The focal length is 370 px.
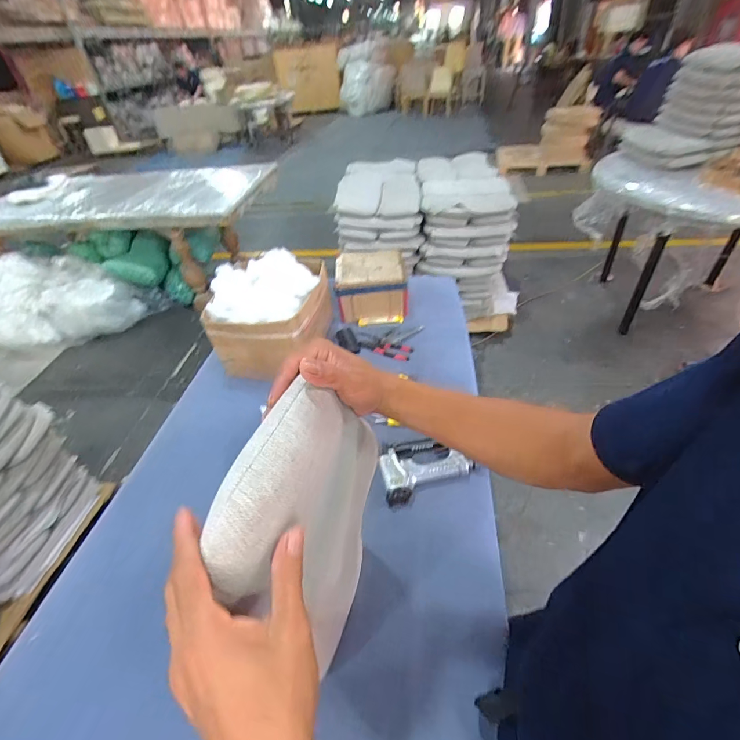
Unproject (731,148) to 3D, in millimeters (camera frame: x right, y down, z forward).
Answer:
(1503, -922, 1545)

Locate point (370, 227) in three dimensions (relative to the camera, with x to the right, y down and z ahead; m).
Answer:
(0.004, -0.731, 1.902)

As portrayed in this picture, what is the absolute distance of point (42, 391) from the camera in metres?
2.039

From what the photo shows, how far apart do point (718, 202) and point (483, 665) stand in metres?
1.812

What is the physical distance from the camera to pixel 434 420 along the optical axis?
393mm

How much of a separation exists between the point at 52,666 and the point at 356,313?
38.43 inches

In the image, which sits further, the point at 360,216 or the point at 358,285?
the point at 360,216

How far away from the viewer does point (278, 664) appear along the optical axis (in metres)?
0.208

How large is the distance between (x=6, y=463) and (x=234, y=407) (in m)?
0.860

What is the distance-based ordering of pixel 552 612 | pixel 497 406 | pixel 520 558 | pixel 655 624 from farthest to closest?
pixel 520 558 > pixel 552 612 > pixel 497 406 > pixel 655 624

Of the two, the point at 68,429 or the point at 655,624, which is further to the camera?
the point at 68,429

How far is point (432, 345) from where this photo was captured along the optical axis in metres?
1.064

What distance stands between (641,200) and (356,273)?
141.6 centimetres

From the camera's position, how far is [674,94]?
179.8 cm

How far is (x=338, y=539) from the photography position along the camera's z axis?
1.585 ft

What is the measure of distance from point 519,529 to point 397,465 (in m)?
0.887

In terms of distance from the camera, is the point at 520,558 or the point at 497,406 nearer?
the point at 497,406

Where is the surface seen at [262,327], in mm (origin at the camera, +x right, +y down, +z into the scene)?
(-252, -98, 870)

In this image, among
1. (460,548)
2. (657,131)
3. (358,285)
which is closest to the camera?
(460,548)

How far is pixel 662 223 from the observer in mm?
1620

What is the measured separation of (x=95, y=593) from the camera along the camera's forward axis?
687 millimetres

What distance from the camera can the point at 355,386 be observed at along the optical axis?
337 millimetres

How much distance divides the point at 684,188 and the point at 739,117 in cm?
38.3
